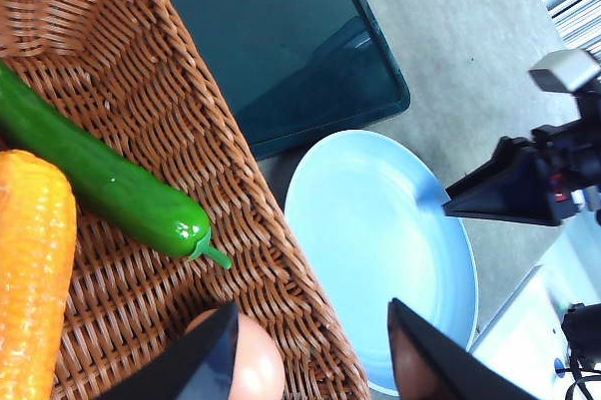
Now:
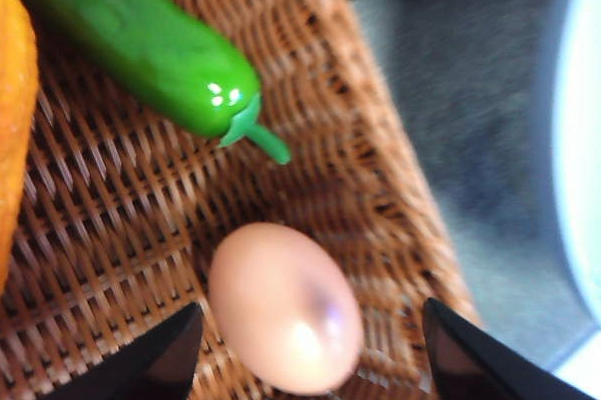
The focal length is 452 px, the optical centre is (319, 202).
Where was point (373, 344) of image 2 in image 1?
[293, 387]
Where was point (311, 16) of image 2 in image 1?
[241, 181]
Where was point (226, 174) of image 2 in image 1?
[184, 282]
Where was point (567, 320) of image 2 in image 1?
hidden
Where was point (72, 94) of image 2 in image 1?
[82, 236]
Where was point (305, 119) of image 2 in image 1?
[239, 240]
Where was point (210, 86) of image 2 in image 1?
[181, 225]
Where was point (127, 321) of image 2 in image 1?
hidden
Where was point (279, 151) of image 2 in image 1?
[224, 261]
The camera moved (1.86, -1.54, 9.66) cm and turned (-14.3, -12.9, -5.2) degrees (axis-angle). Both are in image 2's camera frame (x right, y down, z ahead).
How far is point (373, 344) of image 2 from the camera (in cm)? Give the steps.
Match in image 1: (293, 387)
Lens distortion: small
Without the rotation = (293, 387) rotated by (14.3, 12.9, 5.2) degrees = (383, 268)
Parallax in y = 268 - 344 = -76 px
Pixels from centre = 268 - 202 = 66 px
Depth = (focal length × move down - pixels from centre × move ahead) / parallax = (452 × (-1.54) - 66 × 9.66) / (-76) = (-696.08 - 637.56) / (-76) = -1333.64 / (-76) = 17.5 cm
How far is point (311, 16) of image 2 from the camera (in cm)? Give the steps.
Match in image 1: (241, 181)
Lens distortion: small
Without the rotation = (241, 181) rotated by (14.3, 12.9, 5.2) degrees = (350, 62)
Parallax in y = 62 - 16 = 46 px
Pixels from centre = 62 - 202 = -140 px
Depth = (focal length × move down - pixels from centre × move ahead) / parallax = (452 × (-1.54) - (-140) × 9.66) / 46 = (-696.08 - (-1352.4)) / 46 = 656.32 / 46 = 14.3 cm
